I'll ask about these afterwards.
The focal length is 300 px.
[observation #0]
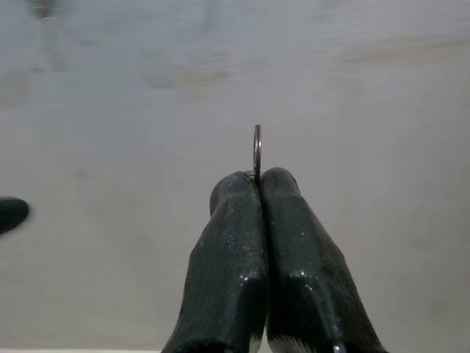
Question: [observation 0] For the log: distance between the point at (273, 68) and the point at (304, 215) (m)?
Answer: About 0.377 m, straight-line.

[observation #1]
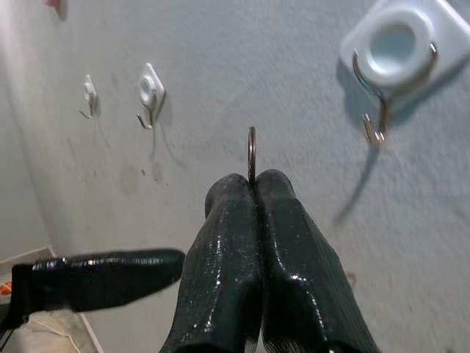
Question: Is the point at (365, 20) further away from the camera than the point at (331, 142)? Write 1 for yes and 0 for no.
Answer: 0

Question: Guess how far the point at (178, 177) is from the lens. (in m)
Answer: Approximately 0.308 m.

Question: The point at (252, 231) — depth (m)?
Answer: That's 0.066 m.

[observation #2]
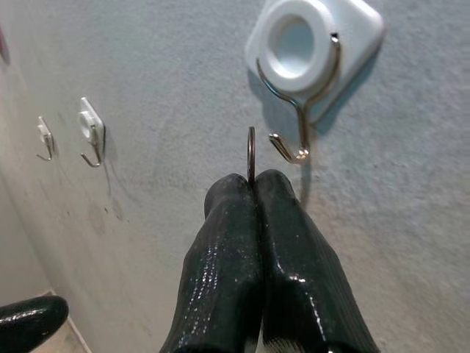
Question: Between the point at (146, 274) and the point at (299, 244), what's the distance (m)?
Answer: Around 0.293 m.

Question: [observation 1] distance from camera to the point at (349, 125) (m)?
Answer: Depth: 0.154 m.

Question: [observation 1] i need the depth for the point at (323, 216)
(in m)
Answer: 0.175 m or so.

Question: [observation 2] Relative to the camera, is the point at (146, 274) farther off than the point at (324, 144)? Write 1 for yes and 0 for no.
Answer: 1

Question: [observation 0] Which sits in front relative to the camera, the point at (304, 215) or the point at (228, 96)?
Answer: The point at (304, 215).

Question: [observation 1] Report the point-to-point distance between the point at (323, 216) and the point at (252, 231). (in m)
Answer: roughly 0.120 m

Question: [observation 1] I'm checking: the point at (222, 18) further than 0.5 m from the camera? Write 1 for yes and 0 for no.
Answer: 0

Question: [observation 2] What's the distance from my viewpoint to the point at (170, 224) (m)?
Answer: Looks like 0.234 m.

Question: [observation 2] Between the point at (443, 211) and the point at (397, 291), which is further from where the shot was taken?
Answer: That's the point at (397, 291).

